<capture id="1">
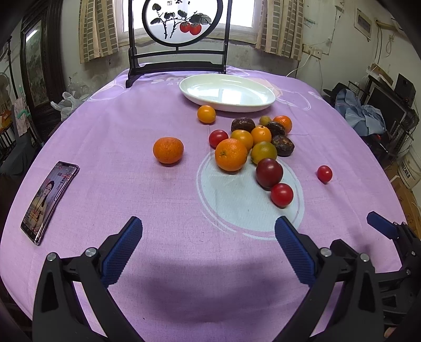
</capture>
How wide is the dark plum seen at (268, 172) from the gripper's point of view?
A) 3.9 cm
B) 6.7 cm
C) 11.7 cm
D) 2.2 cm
A

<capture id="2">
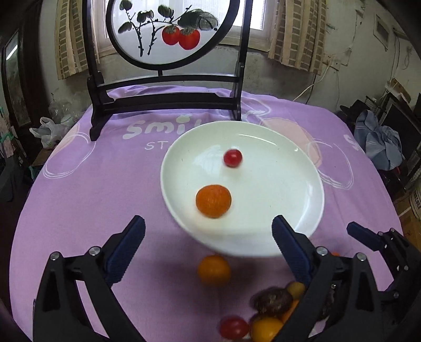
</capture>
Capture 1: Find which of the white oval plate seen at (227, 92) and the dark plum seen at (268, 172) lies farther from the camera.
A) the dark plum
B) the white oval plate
B

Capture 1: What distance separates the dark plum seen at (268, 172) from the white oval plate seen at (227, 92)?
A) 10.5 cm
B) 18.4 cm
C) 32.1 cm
C

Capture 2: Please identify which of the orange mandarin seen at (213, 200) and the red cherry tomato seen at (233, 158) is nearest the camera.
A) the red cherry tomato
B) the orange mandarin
B

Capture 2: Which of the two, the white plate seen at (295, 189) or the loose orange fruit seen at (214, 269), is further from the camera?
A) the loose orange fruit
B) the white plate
B

